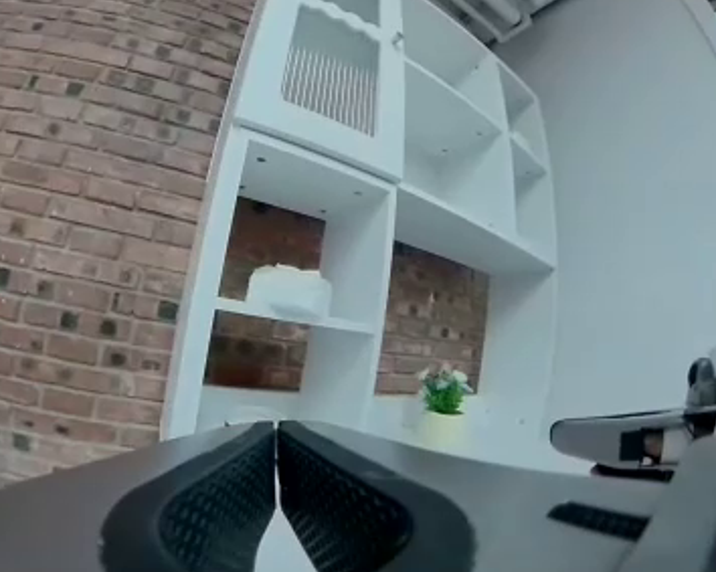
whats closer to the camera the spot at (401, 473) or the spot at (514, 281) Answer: the spot at (401, 473)
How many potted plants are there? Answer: One
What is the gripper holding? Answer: The gripper isn't holding anything.
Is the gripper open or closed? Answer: Closed, or nearly so
